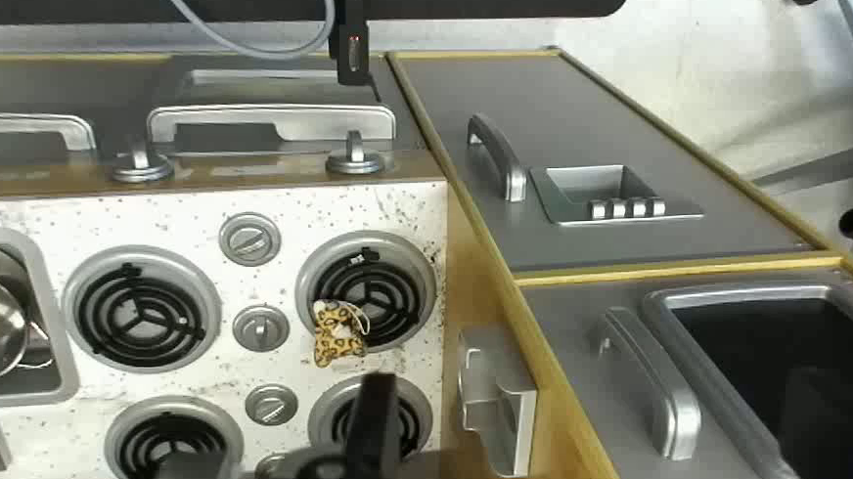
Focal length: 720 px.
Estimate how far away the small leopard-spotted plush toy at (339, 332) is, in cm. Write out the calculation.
Actual size ≈ 4.5 cm
Opposite edges: (317, 333), (365, 332)
Apparent size = √((365 − 317)² + (333 − 332)²) = 48 px
Depth = focal length × actual size / apparent size = 720 × 4.5 / 48 = 67.5 cm
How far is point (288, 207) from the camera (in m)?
0.64
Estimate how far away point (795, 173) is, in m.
1.32
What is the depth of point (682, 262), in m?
0.50
